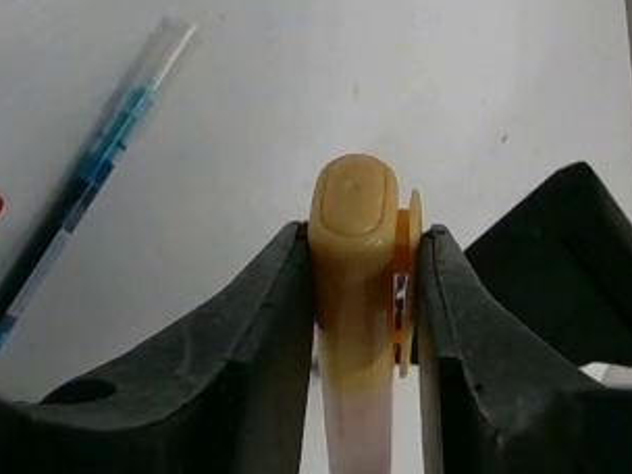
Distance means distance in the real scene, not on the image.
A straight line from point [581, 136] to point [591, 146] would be 0.022m long.
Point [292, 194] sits 0.354m from the camera.
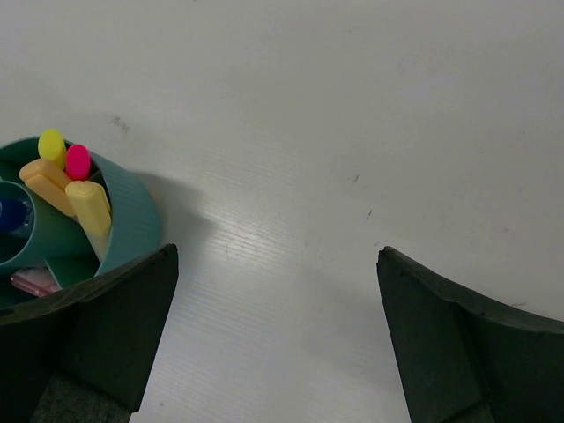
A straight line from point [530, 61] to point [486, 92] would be 0.052m long.
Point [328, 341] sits 0.314m from the camera.
